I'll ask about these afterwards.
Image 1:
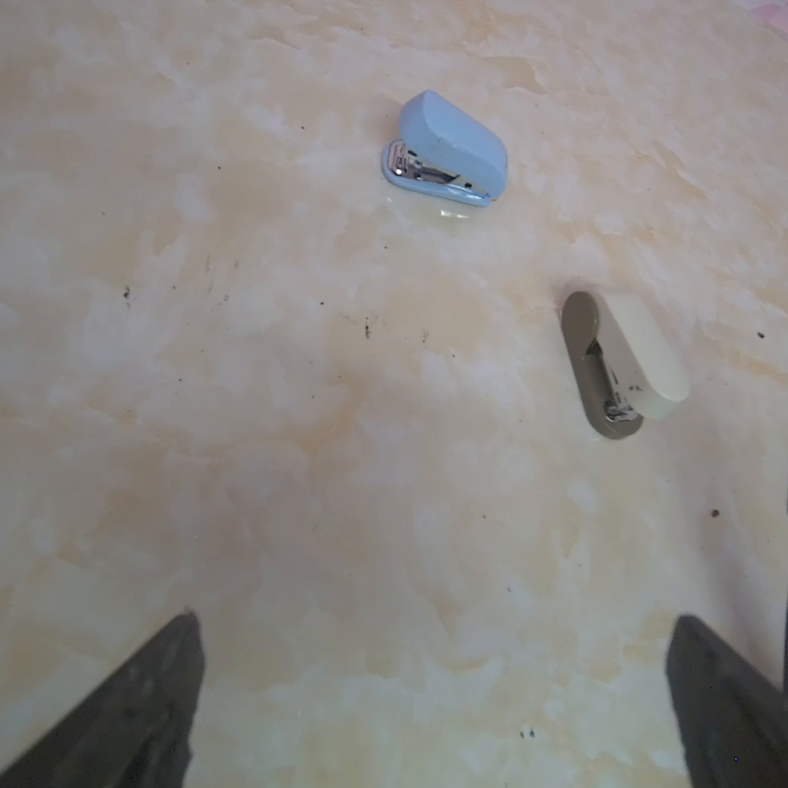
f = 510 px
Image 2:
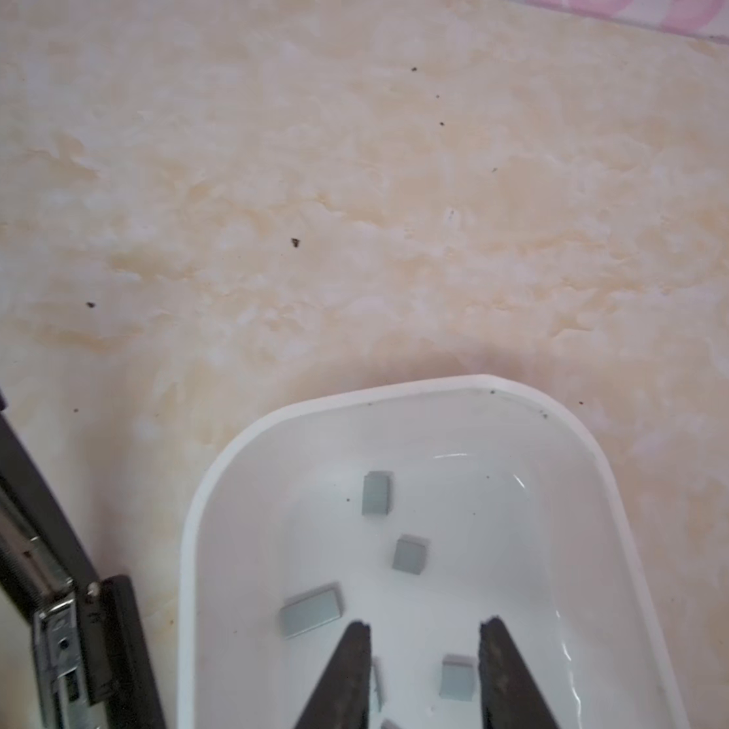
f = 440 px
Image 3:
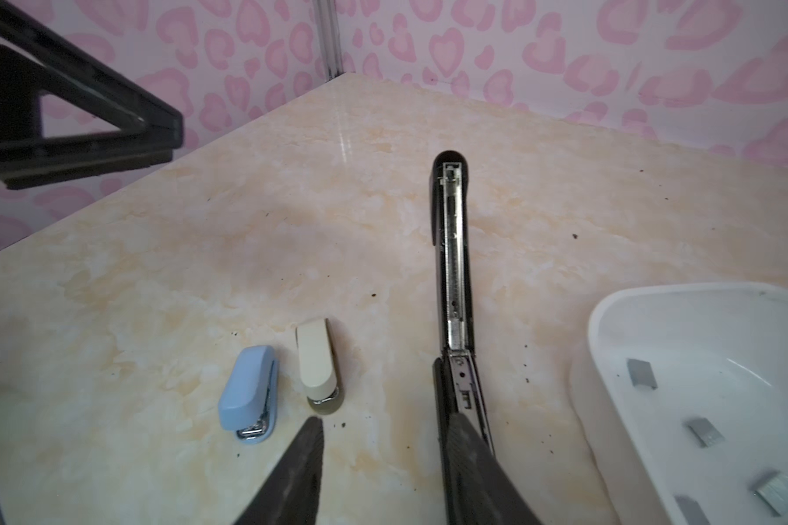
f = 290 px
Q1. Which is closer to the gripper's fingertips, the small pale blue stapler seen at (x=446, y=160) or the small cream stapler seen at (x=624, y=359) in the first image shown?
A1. the small cream stapler

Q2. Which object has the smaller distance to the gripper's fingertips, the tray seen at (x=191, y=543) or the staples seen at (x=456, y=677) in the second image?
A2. the tray

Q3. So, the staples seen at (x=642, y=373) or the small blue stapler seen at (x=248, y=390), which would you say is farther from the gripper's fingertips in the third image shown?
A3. the staples

